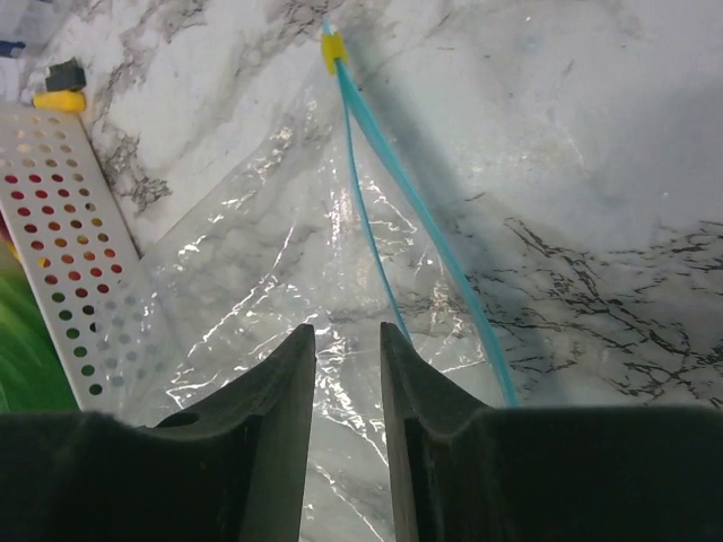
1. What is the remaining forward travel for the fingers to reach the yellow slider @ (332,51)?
0.105 metres
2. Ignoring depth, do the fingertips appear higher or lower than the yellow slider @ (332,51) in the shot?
lower
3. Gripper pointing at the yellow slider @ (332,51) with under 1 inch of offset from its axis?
nope
